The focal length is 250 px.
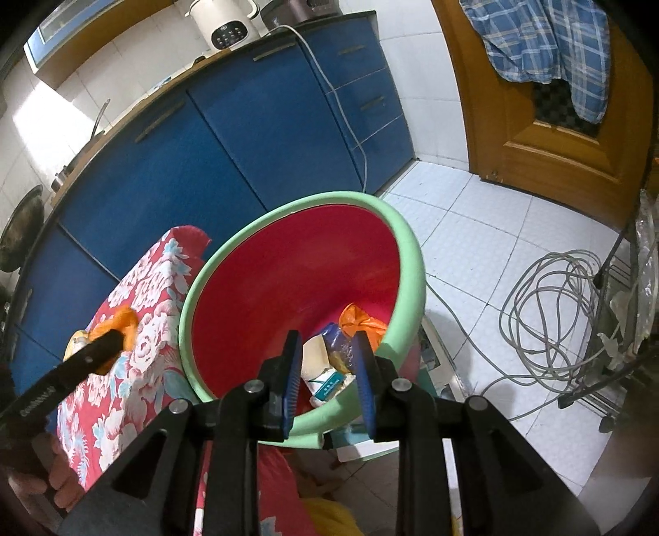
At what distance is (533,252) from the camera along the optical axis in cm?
61.9

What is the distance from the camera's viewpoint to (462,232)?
78.8 cm

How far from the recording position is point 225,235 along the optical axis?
68.7 cm

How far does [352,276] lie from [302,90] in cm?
63.6

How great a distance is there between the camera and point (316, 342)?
392 millimetres

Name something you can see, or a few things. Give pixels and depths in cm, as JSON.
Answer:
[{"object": "orange bag", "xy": [358, 322], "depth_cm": 38.2}]

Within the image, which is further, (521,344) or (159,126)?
(521,344)

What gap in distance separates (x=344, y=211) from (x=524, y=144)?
83.6cm

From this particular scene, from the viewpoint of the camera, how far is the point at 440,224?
2.777 feet

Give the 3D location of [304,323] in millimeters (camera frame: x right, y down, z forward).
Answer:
(-39, 83, 411)

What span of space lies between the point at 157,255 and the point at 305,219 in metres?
0.27

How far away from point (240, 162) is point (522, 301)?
0.89 m

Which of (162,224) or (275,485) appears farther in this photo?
(162,224)

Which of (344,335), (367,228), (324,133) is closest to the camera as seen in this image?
(367,228)

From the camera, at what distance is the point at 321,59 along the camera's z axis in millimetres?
603

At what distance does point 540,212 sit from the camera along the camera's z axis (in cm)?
67.6

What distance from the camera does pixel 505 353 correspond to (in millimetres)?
515

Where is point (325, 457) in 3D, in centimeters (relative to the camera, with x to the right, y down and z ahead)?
(-0.5, 48.2, 53.6)
